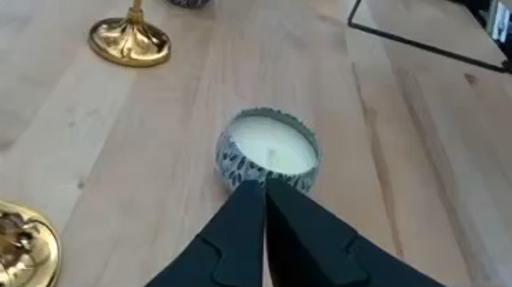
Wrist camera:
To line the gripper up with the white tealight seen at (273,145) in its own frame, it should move 2.3 cm to the right and 5.3 cm down.
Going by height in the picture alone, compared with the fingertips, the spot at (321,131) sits higher.
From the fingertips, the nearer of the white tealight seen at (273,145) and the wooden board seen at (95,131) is the white tealight.
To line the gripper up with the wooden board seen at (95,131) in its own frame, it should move 8.7 cm to the left and 5.0 cm down.
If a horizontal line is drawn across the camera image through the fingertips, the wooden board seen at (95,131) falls above it.
